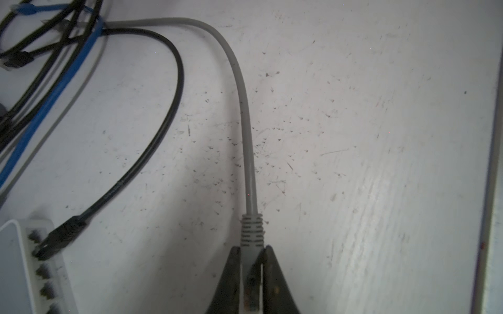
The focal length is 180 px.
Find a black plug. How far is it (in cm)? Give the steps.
Pixel: (63, 234)
Opposite edges: (53, 230), (65, 246)
Apparent size = √((65 - 53)² + (246 - 230)²) = 20 px
Actual size ≈ 1.5 cm
Distance from the camera = focal length × actual size / apparent size = 180 × 1.5 / 20 = 13.5 cm
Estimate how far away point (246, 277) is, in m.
0.09
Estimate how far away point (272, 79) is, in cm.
16.2
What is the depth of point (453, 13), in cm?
14.8
